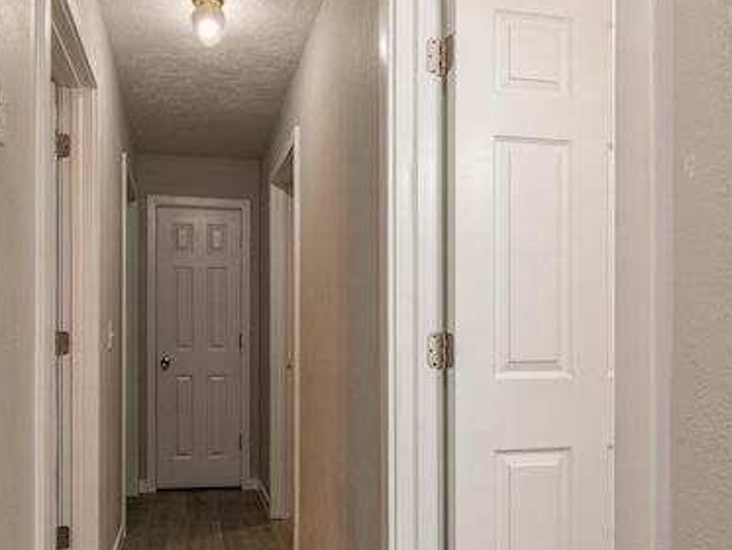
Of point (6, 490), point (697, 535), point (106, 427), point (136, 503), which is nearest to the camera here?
point (697, 535)

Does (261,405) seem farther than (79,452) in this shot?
Yes

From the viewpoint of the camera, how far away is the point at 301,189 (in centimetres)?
302

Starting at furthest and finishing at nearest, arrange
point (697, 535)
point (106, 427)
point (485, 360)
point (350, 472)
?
point (106, 427) → point (350, 472) → point (485, 360) → point (697, 535)

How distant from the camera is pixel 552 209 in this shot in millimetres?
1746

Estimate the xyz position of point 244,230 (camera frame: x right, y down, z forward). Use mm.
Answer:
(-901, -321, 4678)

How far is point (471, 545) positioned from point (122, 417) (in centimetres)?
229

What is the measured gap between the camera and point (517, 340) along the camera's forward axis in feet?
5.52

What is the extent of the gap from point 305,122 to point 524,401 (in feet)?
5.68

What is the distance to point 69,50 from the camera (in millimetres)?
1989

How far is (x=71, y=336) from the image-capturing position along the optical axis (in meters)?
2.29

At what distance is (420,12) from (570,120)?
18.6 inches

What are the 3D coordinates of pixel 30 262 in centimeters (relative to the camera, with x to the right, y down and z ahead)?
(-76, -3, 137)

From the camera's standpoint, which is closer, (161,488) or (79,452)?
(79,452)

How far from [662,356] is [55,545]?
2262 mm

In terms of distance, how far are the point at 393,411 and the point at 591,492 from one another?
572 millimetres

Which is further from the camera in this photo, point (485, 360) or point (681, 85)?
point (485, 360)

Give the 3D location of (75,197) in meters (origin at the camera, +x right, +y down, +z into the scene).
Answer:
(-1.10, -0.30, 2.33)

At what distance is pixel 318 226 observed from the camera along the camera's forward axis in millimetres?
2599

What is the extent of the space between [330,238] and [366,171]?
48 cm

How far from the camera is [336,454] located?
224 cm

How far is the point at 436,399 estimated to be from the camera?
1.65m

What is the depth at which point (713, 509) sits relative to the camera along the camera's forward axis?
28.4 inches
